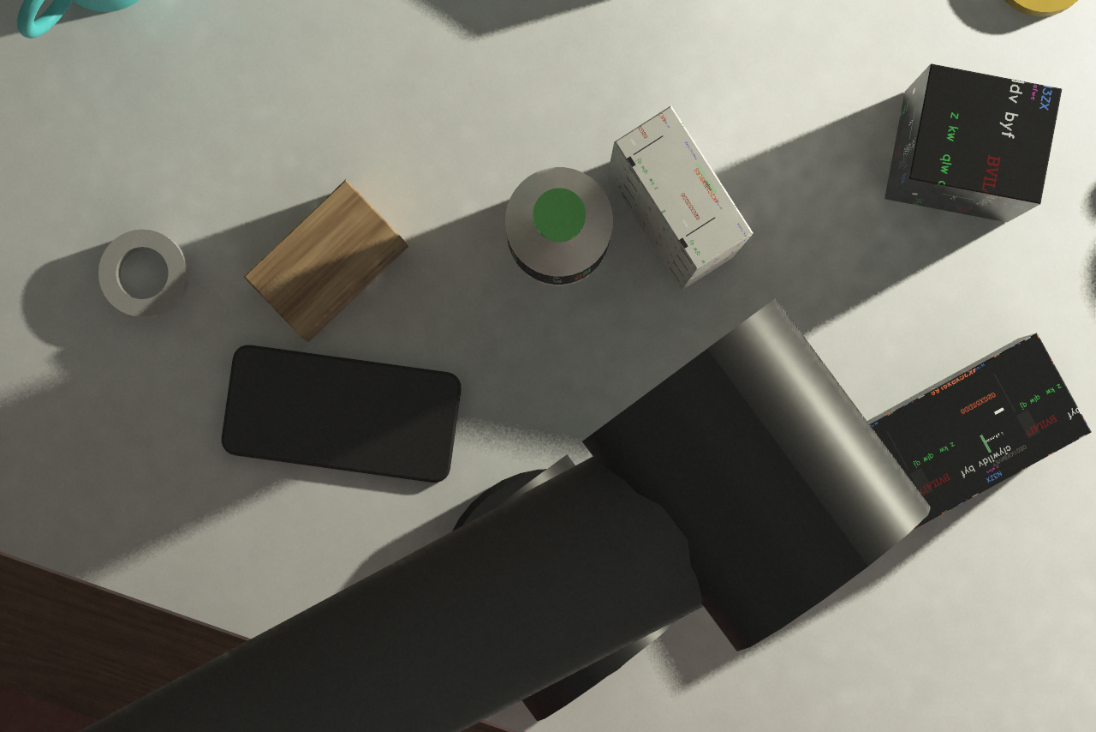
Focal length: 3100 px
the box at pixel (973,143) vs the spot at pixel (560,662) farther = the box at pixel (973,143)
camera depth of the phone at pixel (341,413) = 6 ft
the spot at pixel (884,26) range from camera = 6 ft
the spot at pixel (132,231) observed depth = 6 ft
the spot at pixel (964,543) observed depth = 6 ft
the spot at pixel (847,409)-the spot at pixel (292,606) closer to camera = the spot at pixel (847,409)
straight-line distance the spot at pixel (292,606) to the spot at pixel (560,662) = 2 ft
